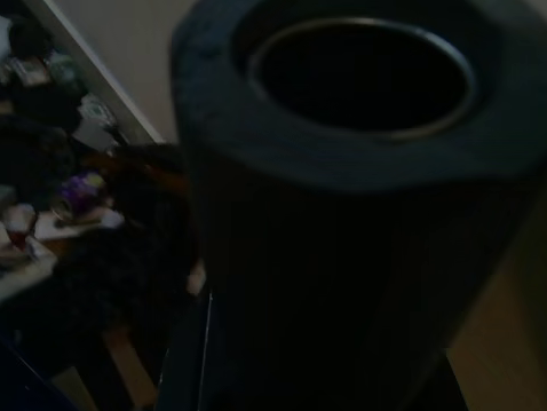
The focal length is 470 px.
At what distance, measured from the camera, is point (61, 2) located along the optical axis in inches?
25.34

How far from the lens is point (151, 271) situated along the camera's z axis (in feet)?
1.506

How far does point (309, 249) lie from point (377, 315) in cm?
1.1

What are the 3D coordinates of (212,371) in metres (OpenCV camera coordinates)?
(-0.008, 0.023, 0.065)

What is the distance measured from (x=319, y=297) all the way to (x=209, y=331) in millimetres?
27

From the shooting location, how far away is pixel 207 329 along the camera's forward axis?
0.230 feet

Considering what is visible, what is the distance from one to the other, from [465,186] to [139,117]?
0.592 m

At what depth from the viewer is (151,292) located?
0.454 meters

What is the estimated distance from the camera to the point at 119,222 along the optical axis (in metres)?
0.495

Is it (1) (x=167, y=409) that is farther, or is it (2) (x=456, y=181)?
(1) (x=167, y=409)

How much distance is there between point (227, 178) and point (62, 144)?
1.902ft

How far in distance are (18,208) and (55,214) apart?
4.1cm

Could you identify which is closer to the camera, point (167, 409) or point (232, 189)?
point (232, 189)

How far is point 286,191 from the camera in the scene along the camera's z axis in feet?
0.132

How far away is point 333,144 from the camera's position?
41 mm

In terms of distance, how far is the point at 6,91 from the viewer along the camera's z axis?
23.53 inches

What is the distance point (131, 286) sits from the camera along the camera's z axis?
458mm

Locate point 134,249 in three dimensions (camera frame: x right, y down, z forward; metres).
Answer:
(-0.143, 0.045, 0.474)

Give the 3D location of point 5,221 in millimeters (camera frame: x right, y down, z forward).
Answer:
(-282, 17, 474)
